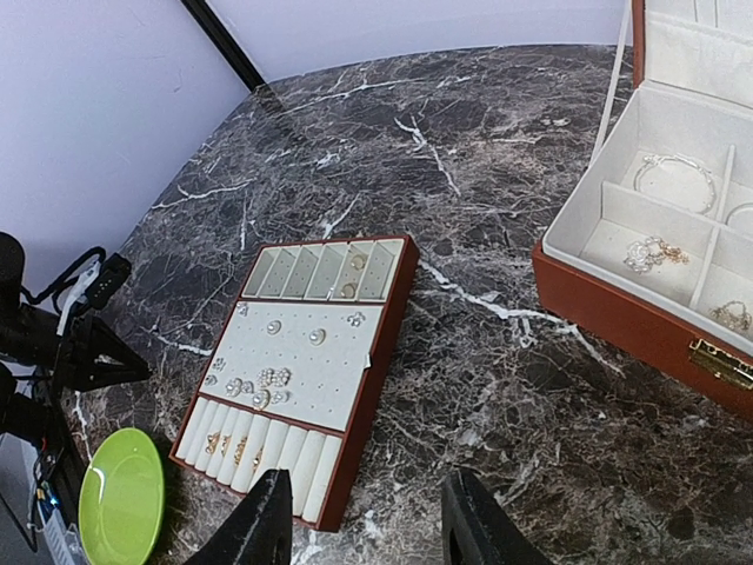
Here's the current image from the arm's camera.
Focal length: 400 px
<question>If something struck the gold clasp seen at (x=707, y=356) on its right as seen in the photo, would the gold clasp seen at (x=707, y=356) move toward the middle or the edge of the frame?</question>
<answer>the middle</answer>
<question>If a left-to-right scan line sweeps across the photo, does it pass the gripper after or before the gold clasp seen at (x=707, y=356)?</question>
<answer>before</answer>
